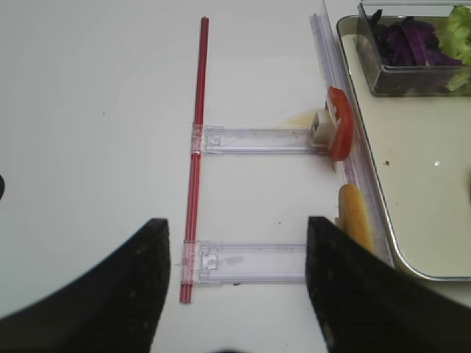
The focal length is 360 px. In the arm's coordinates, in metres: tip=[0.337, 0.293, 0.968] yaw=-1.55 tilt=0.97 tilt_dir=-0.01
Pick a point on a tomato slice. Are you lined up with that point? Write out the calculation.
Tomato slice: pixel (340, 121)
Spot straight below the gripper: (224, 338)
Offset right in the image ≈ 0.108 m
Offset up in the image ≈ 0.179 m
Image right, in the arm's axes = (cos(yaw), sin(yaw)) = (cos(-1.55), sin(-1.55)) = (0.021, -1.000)
Image up, in the arm's axes = (-sin(yaw), cos(yaw)) = (1.000, 0.021)
Move = offset right × image right + offset up × image up = 0.108 × (0.021, -1.000) + 0.179 × (1.000, 0.021) = (0.181, -0.104) m
Goal = tip + move = (0.337, 0.293) + (0.181, -0.104) = (0.518, 0.189) m
Distance to move = √(0.181² + (-0.104)²) = 0.209 m
Lined up (within 0.02 m)? 0.209 ≥ 0.02, so no
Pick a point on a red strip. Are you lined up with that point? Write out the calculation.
Red strip: pixel (194, 176)
Spot straight below the gripper: (224, 338)
Offset right in the image ≈ -0.033 m
Offset up in the image ≈ 0.150 m
Image right, in the arm's axes = (cos(yaw), sin(yaw)) = (cos(-1.55), sin(-1.55)) = (0.021, -1.000)
Image up, in the arm's axes = (-sin(yaw), cos(yaw)) = (1.000, 0.021)
Move = offset right × image right + offset up × image up = -0.033 × (0.021, -1.000) + 0.150 × (1.000, 0.021) = (0.149, 0.036) m
Goal = tip + move = (0.337, 0.293) + (0.149, 0.036) = (0.486, 0.329) m
Distance to move = √(0.149² + 0.036²) = 0.153 m
Lined up (within 0.02 m)? 0.153 ≥ 0.02, so no
